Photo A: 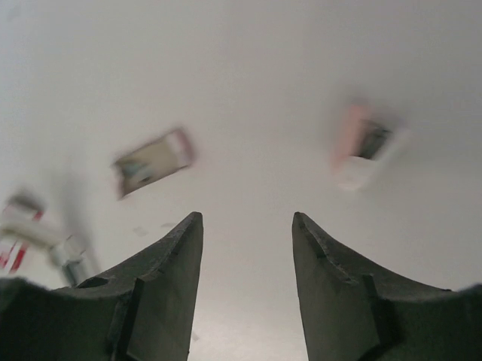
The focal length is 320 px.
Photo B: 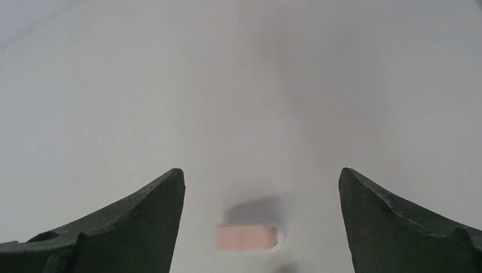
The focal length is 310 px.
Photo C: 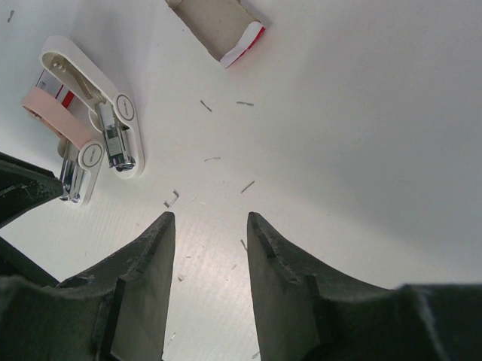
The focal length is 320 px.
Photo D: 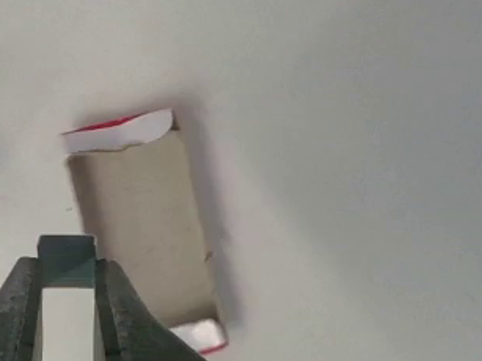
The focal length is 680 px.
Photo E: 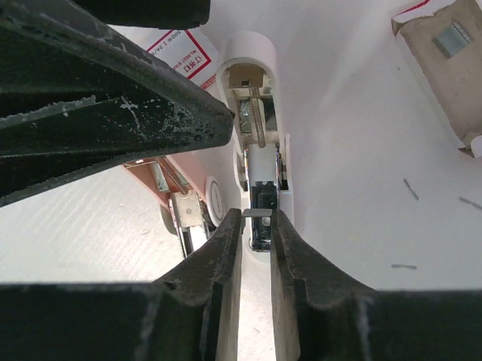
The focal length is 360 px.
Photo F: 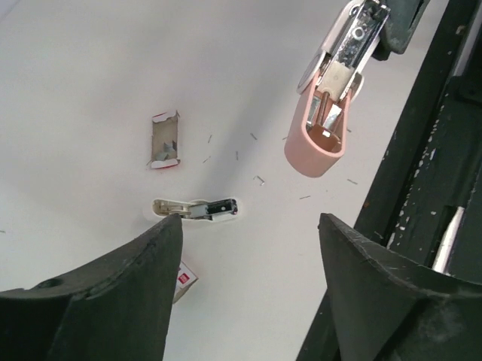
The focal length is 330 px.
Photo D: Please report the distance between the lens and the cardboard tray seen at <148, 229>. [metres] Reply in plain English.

About 0.224 m from the camera.

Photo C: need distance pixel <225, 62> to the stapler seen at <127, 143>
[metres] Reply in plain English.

Around 0.097 m, point to point.

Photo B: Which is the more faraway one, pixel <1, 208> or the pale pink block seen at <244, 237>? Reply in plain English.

Pixel <1, 208> is further.

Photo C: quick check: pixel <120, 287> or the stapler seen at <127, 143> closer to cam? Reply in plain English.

Pixel <120, 287> is the nearer one.

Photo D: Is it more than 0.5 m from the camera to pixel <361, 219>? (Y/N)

N.

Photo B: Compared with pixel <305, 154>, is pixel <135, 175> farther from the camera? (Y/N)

Y.

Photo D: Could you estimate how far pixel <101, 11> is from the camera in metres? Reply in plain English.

It's about 0.218 m away.

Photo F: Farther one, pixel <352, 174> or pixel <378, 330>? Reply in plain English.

It would be pixel <352, 174>.

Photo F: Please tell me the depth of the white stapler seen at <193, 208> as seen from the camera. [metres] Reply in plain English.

Depth: 0.381 m.

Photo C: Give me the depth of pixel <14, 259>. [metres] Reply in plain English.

Depth: 0.308 m.

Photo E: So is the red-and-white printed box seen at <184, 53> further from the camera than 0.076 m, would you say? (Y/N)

Y.

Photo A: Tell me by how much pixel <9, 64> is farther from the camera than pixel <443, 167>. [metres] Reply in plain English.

It's 0.115 m farther away.

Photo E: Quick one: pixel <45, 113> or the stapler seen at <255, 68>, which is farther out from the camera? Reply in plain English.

The stapler seen at <255, 68> is the more distant one.

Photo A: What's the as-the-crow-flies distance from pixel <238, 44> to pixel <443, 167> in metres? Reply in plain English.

About 0.210 m.

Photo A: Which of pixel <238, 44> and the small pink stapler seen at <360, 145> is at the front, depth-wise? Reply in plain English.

That's the small pink stapler seen at <360, 145>.

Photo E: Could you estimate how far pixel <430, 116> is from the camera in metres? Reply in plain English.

The camera is 0.175 m from pixel <430, 116>.

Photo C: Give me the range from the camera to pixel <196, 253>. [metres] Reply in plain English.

Approximately 0.244 m.

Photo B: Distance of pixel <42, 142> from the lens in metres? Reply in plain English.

0.472 m.

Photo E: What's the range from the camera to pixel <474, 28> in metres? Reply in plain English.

Roughly 0.169 m from the viewpoint.

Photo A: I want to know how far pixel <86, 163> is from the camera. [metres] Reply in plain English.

0.334 m or so.

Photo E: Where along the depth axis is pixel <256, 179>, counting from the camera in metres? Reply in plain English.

0.172 m from the camera.

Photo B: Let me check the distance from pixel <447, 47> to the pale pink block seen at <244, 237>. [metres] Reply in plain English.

The distance is about 0.262 m.

